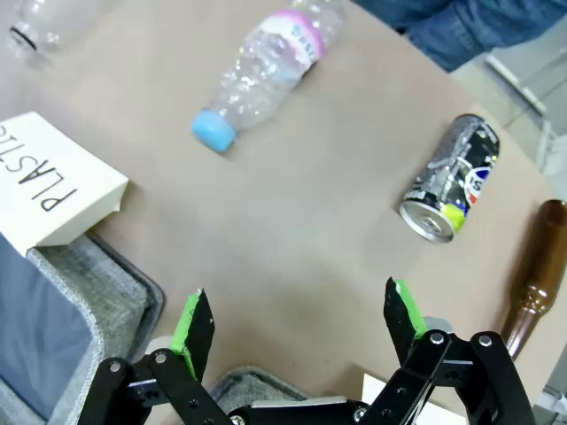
<question>What depth would a depth sensor at the camera report for the dark black-blue can at 448,182? Tell me briefly.</question>
<answer>I'd estimate 230 millimeters.</answer>
<question>does the blue cap at 214,130 sit further than 500 millimeters away from the lens
Reply YES or NO.</question>
<answer>NO</answer>
<question>Compare the depth of the surface at 510,121 and the surface at 438,370; which is closer to the camera? Tell me briefly.</question>
<answer>The surface at 438,370, I think.</answer>
<question>Please verify whether the lens is less than 200 millimeters from the surface at 256,303. Reply YES or NO.</question>
<answer>NO</answer>
<question>Which is at less depth: the surface at 93,309 or the surface at 396,397? Tell me briefly.</question>
<answer>The surface at 396,397 is closest.</answer>
